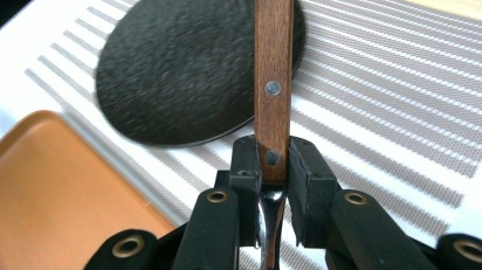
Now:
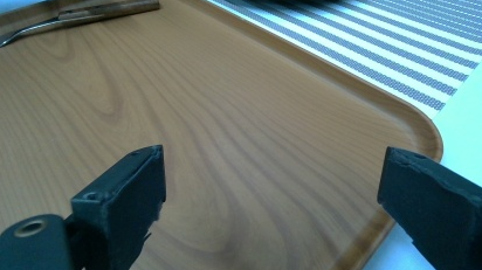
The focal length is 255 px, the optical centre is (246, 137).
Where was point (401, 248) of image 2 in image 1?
out of view
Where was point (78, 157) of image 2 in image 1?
out of view
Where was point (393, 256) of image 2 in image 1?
out of view
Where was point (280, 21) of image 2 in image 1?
[198, 168]
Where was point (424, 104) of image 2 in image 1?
out of view
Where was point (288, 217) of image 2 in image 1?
out of view
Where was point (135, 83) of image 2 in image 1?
out of view
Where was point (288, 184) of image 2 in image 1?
out of view
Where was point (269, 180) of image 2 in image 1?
out of view
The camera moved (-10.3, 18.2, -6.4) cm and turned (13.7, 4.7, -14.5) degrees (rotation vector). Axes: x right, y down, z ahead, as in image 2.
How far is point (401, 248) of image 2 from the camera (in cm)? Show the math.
In image 1: out of view, so can't triangulate
Depth: about 12.1 cm
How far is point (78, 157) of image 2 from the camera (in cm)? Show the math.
In image 1: out of view, so can't triangulate
Depth: about 15.8 cm
